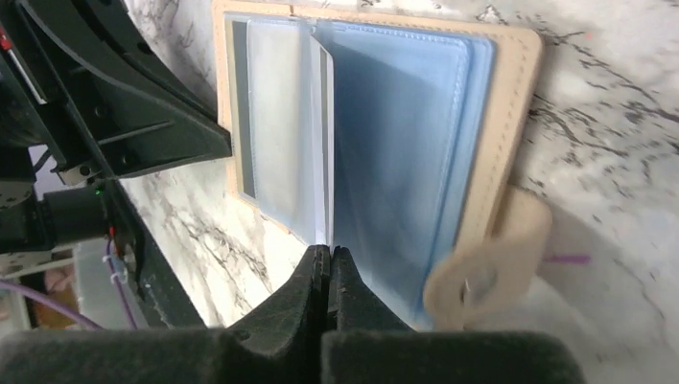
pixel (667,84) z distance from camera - 8.7 cm
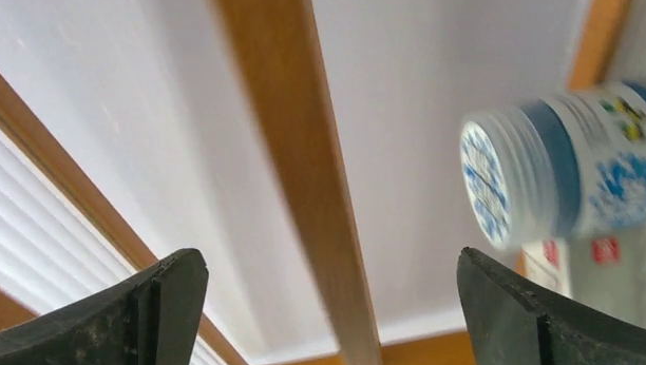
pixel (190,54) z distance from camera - 25.7 cm
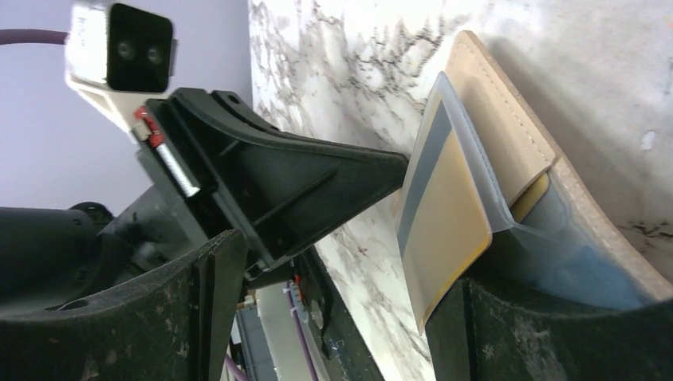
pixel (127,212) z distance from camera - 19.7 cm
